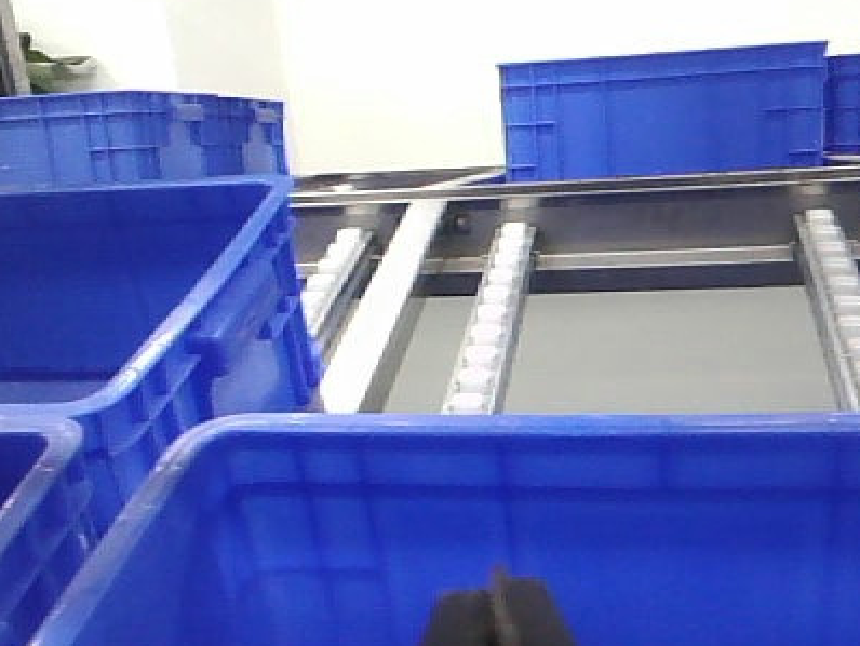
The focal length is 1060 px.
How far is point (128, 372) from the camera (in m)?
0.542
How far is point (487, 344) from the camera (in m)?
0.890
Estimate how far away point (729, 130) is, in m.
1.443
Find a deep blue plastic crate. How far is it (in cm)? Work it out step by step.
Position in the image: (744, 106)
Edge pixels: (505, 122), (824, 103)
Size in pixels = √((824 - 505)² + (122 - 103)²) = 320 px
Actual size ≈ 42.6 cm
Distance = focal length × actual size / size in pixels = 1060 × 42.6 / 320 = 141.1 cm
